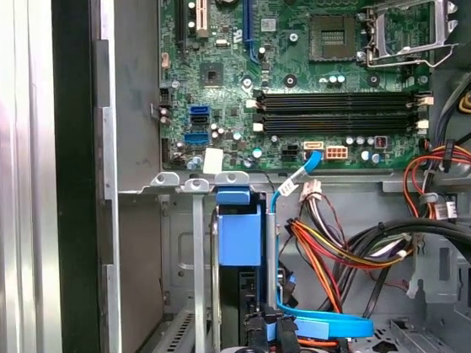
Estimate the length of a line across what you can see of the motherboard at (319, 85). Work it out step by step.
Real size ≈ 24.4 cm
Edge pixels: (160, 85), (429, 85)
Apparent size = 429 - 160 = 269 px
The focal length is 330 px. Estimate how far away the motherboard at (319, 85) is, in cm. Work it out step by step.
Depth = focal length · real size / apparent size = 330 · 24.4 / 269 = 29.9 cm
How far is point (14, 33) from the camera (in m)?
0.331
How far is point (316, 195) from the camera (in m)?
0.299
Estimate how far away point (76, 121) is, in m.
0.155
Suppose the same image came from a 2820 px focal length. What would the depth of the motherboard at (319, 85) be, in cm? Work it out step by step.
Depth = focal length · real size / apparent size = 2820 · 24.4 / 269 = 255.8 cm
